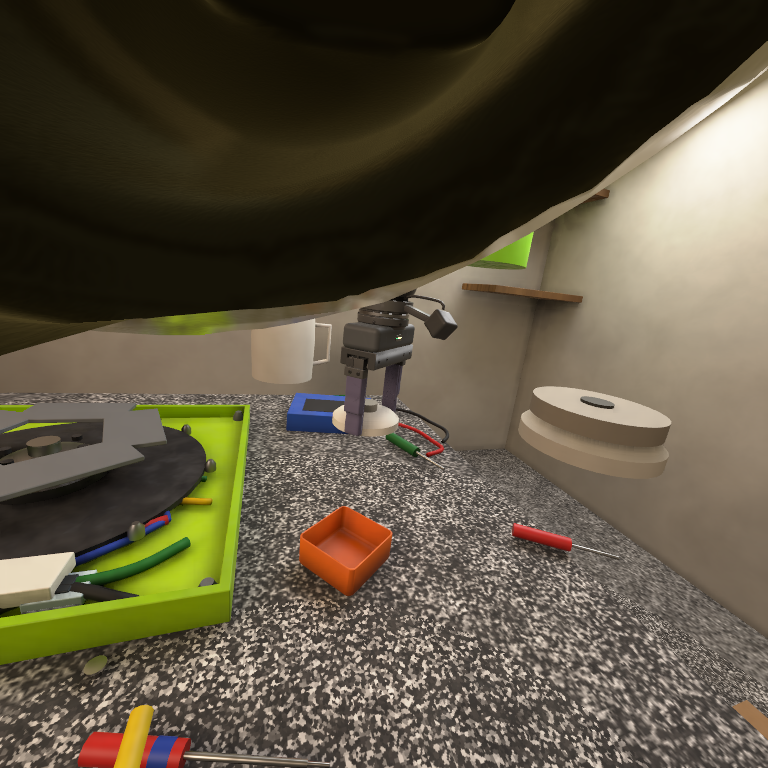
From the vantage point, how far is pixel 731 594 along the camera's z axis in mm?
1476

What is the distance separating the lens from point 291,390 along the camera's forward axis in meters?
2.17

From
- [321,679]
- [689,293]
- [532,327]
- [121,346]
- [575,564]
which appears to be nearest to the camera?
[321,679]

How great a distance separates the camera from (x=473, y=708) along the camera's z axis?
385 mm

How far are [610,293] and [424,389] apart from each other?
4.099 ft

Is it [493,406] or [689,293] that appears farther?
[493,406]

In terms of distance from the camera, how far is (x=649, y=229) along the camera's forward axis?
1.82 metres

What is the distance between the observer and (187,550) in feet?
1.74

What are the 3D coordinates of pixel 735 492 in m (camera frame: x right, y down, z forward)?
(1.478, 0.456, 1.469)

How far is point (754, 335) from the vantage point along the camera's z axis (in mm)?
1422

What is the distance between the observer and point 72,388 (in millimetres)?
1812

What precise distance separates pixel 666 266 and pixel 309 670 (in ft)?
7.21

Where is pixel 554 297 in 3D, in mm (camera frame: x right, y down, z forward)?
(1034, -525, 2119)

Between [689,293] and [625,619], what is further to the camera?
[689,293]

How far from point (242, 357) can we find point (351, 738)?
6.316 ft

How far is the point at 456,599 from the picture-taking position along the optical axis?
1.709 feet

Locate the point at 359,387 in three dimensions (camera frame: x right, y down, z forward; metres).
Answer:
(-0.028, 0.004, 0.401)

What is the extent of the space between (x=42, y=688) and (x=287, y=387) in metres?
1.84

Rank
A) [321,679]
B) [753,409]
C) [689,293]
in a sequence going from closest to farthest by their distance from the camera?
[321,679]
[753,409]
[689,293]

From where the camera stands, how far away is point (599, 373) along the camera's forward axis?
2072 millimetres

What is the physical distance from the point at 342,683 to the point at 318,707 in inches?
1.32

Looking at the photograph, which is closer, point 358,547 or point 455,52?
point 455,52

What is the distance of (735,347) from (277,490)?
1903 millimetres
